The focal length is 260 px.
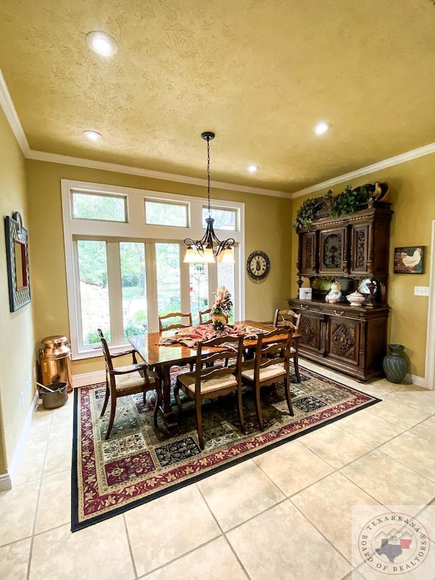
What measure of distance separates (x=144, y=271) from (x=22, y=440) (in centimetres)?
244

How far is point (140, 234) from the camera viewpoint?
3939 millimetres

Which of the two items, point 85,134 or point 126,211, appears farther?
point 126,211

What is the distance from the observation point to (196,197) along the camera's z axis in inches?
171

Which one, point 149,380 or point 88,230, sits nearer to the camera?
point 149,380

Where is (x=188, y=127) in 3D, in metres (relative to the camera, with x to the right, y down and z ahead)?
(-0.30, -1.69, 2.71)

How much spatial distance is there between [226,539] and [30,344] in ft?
9.06

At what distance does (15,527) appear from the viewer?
1635mm

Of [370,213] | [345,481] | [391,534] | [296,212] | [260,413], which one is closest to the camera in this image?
[391,534]

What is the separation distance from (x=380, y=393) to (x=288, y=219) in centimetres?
346

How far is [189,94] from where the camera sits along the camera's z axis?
2.16 meters

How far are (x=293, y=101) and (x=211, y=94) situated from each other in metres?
0.73

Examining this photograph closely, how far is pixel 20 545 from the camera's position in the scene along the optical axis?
1529 millimetres

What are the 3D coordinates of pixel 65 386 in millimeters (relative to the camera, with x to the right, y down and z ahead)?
(-1842, 1170, 3145)

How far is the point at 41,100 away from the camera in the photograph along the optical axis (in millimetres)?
2238

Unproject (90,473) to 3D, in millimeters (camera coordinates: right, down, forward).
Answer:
(-1014, 1461, 2064)

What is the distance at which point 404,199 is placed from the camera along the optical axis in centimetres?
354

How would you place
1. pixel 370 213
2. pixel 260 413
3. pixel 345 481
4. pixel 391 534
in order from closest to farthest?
pixel 391 534 < pixel 345 481 < pixel 260 413 < pixel 370 213

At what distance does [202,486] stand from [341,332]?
288 centimetres

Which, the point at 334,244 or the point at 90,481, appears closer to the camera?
the point at 90,481

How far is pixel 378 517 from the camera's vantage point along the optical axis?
5.47 feet

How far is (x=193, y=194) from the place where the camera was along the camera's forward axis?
433 cm

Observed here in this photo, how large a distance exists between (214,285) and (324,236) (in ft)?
6.69
